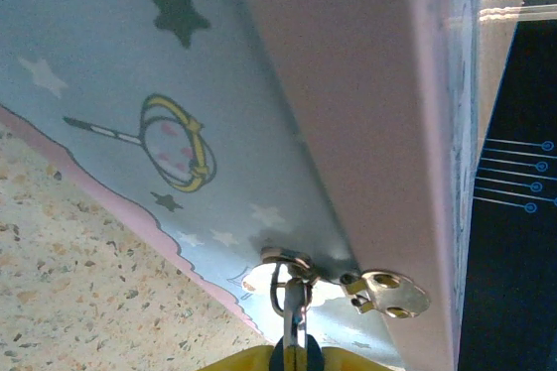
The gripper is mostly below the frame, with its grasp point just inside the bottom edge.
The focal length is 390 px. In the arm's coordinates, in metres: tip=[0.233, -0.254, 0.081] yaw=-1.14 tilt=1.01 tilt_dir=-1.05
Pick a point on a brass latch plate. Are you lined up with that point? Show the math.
Brass latch plate: pixel (386, 291)
Spot straight below the gripper: (119, 284)
Error right in the image ≈ 0.008 m
Error up in the image ≈ 0.024 m
Image right, in the arm's axes = (cos(yaw), sin(yaw)) = (cos(-1.14), sin(-1.14)) = (0.418, -0.909)
Image up, in the arm's axes = (-sin(yaw), cos(yaw)) = (0.909, 0.418)
Move = error right × image right + error up × image up = 0.008 × (0.418, -0.909) + 0.024 × (0.909, 0.418) = (0.025, 0.003) m
Goal = tip + move = (0.233, -0.254) + (0.025, 0.003) = (0.258, -0.251) m
Distance to move = √(0.025² + 0.003²) = 0.025 m
Lined up (within 0.02 m)? 0.025 ≥ 0.02, so no
